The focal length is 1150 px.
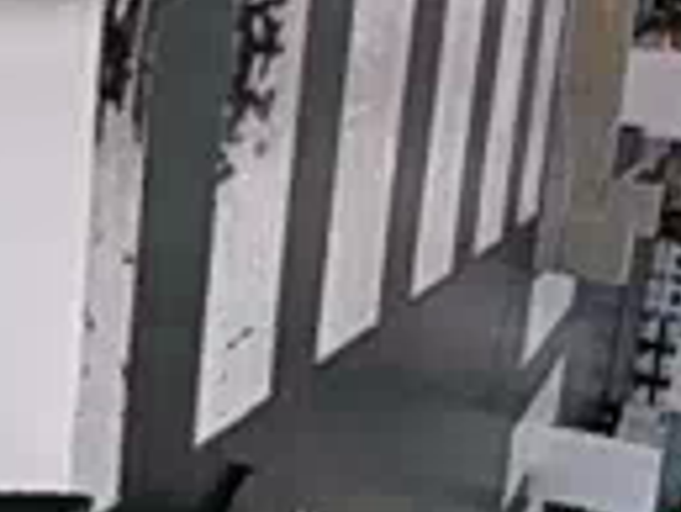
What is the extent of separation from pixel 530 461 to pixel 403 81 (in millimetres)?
4464

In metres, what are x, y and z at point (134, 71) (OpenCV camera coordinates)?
(-0.368, -0.342, 2.159)

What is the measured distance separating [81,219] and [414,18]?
3.151 metres

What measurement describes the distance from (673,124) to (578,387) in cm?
250.2

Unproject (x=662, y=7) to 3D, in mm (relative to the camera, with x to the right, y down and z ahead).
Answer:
(2814, -2167, 9625)

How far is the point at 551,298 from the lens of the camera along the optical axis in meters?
7.665

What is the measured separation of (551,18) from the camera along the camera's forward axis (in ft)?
19.534

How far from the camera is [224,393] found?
2813 millimetres

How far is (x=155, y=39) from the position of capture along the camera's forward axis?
2206 millimetres

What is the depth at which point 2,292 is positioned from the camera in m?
0.615

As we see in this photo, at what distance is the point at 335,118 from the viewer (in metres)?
3.179

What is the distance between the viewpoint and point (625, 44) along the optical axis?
7649mm

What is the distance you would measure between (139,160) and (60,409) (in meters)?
1.592

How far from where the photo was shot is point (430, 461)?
16.599 ft

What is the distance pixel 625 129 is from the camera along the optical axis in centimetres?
912.6

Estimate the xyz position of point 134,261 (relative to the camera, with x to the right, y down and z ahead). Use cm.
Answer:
(-38.7, 0.7, 230.2)
